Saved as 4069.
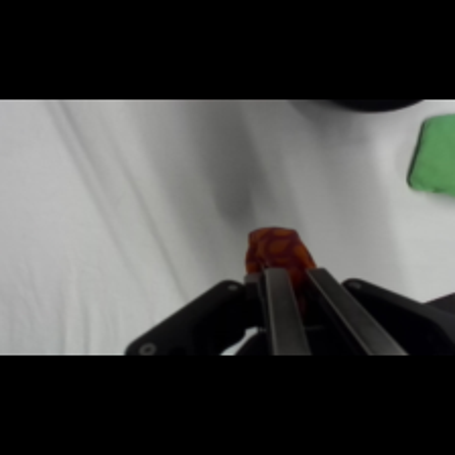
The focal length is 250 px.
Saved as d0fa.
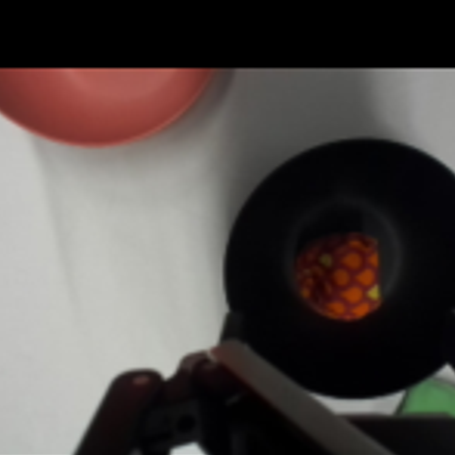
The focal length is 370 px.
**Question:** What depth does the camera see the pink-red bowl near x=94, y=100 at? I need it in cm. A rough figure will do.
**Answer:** 30 cm

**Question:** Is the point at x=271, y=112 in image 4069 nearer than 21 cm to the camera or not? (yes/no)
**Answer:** No

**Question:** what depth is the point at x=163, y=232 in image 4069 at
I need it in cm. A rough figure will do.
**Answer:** 31 cm

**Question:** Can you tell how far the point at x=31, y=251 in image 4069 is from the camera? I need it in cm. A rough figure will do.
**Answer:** 31 cm

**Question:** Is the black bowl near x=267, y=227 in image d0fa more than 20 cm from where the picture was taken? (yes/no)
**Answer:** Yes

